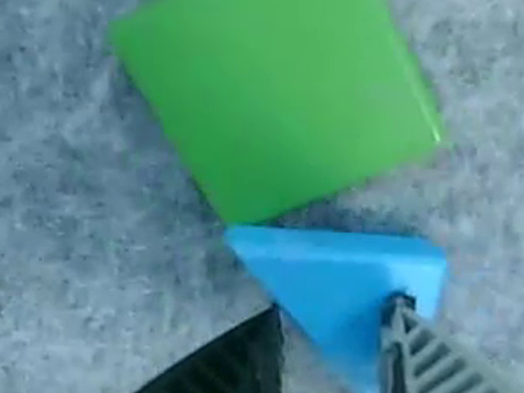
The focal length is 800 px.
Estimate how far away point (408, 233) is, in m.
0.13
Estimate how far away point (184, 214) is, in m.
0.13
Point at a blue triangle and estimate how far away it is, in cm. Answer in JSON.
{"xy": [341, 281], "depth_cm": 12.0}
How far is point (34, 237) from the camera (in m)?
0.13
